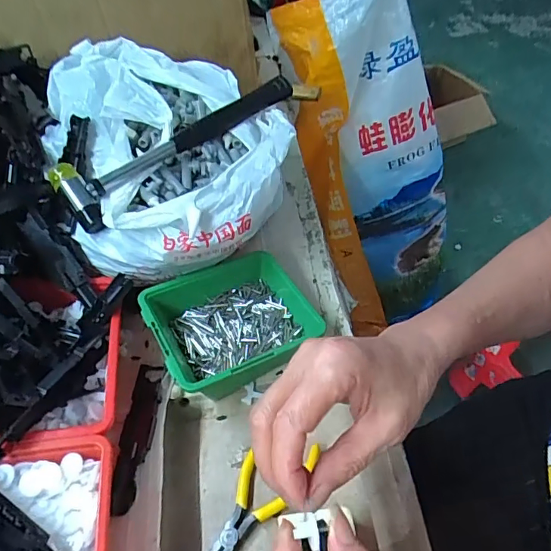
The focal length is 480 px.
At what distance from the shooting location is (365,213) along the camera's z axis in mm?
904

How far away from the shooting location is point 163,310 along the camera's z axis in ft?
1.386

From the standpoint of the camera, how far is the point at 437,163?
0.882m

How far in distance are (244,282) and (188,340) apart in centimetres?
7.8

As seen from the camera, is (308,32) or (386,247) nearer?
(308,32)

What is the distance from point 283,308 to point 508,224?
124.3 centimetres

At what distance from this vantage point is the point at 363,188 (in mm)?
876

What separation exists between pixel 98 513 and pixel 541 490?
32.8 cm

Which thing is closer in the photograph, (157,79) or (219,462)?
(219,462)

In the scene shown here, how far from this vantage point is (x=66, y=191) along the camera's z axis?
1.343 ft

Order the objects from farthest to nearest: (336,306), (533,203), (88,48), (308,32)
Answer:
(533,203) → (308,32) → (88,48) → (336,306)

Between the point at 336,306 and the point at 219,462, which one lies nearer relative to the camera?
the point at 219,462

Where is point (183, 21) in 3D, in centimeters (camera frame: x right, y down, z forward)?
(-12.2, -33.8, 63.7)

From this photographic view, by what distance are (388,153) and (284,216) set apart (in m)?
0.389

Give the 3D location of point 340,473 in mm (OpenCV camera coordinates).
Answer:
(33, 99, 240)

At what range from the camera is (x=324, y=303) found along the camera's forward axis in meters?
0.457

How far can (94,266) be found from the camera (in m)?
0.430

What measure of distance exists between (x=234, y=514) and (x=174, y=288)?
0.614 ft

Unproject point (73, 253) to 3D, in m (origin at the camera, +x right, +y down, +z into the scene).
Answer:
(-0.174, -0.019, 0.413)

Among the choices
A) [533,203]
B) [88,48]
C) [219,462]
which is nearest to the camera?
[219,462]

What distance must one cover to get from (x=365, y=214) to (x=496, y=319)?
592mm

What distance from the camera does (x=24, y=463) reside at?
322 millimetres

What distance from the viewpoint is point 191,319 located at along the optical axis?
42.7 centimetres
